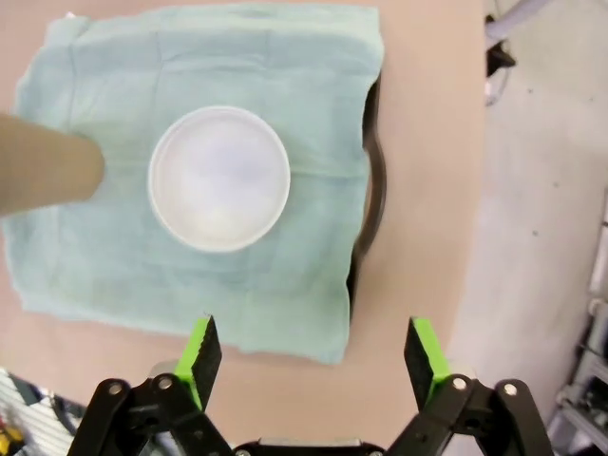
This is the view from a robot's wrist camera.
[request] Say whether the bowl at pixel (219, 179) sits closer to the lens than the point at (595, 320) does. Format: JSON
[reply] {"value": true}
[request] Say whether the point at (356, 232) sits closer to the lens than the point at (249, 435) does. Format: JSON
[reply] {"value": true}
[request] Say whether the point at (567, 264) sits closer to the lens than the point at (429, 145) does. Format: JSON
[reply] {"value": false}
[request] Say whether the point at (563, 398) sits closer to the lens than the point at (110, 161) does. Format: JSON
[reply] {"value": false}
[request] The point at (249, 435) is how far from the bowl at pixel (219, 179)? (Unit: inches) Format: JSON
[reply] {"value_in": 11.3}
